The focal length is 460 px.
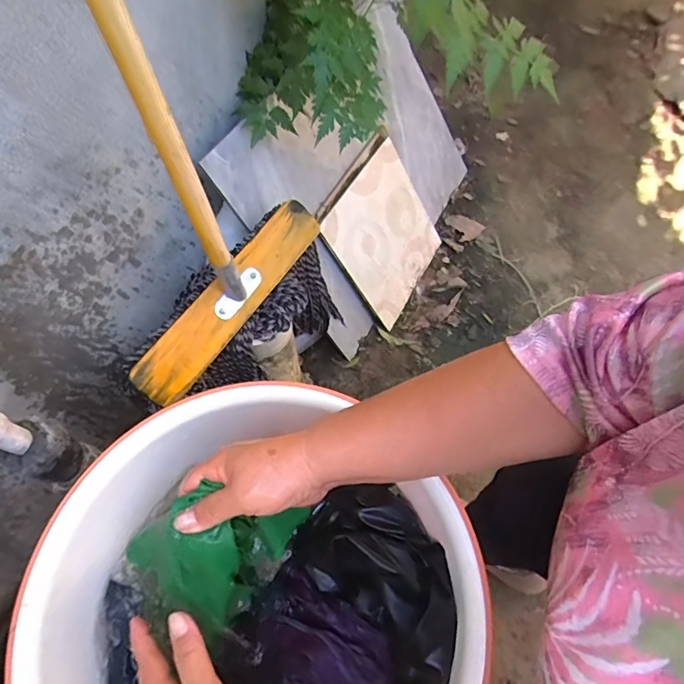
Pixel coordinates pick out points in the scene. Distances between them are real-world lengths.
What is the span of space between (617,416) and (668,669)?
0.129 m

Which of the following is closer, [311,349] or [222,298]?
[222,298]

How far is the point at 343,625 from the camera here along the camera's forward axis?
15.18 inches

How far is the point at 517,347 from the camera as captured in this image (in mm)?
327

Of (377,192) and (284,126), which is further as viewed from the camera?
(377,192)

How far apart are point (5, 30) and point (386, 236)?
71.2 cm

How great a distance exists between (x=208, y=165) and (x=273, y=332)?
28.3cm

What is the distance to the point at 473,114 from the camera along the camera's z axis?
1.374 metres

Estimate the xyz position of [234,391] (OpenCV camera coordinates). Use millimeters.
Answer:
(-105, 49, 448)

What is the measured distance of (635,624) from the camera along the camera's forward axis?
228 millimetres

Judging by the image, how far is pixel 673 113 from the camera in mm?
1309

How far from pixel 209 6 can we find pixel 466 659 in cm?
80.7

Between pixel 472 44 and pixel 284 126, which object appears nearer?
pixel 472 44

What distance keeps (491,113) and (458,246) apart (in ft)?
1.755

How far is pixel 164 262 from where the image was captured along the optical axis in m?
0.770

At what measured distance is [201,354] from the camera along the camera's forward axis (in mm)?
620

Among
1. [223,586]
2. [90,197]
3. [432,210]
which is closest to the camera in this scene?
[223,586]

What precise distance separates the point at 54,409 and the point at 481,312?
2.762ft

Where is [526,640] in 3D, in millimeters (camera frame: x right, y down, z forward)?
(312, 504, 775)

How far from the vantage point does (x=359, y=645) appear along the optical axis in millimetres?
377

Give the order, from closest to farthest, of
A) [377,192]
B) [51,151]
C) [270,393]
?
[270,393]
[51,151]
[377,192]

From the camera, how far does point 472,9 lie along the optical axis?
0.663 m

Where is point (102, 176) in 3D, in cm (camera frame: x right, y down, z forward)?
(-30.6, -21.1, 58.5)
